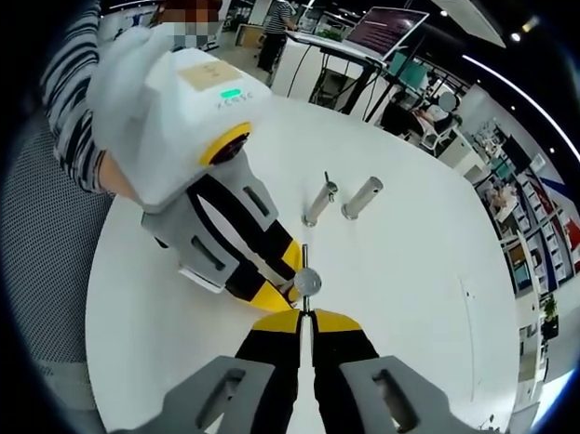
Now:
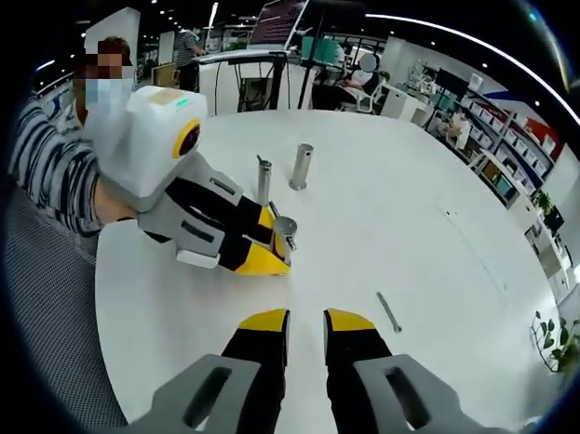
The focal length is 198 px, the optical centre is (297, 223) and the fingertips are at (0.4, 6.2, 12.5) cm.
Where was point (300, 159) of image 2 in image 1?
[365, 191]
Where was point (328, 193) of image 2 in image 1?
[374, 235]
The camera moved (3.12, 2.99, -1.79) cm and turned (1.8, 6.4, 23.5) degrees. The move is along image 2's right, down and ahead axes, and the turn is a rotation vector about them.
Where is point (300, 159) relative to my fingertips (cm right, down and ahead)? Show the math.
In image 1: (365, 191)
Lens distortion: too large to triangulate
Depth ≈ 24.6 cm
Right of the camera ≈ 0.4 cm
Down from the camera ≈ -8.3 cm
From the fingertips = (right, down, depth) - fingertips = (0.4, -8.3, 24.6) - (0.4, 6.2, 12.5) = (0.0, -14.5, 12.1) cm
Would the fingertips close on that exact spot? no
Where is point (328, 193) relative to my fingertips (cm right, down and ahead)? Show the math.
In image 1: (374, 235)
Lens distortion: too large to triangulate
Depth ≈ 28.7 cm
Right of the camera = (x - centre x) · depth / focal length = (328 - 297) · 28.7 / 198 = 4.5 cm
Down from the camera = (y - centre y) · depth / focal length = (193 - 223) · 28.7 / 198 = -4.3 cm
From the fingertips = (right, down, depth) - fingertips = (4.5, -4.3, 28.7) - (0.4, 6.2, 12.5) = (4.1, -10.5, 16.2) cm
Would the fingertips close on that exact spot? no
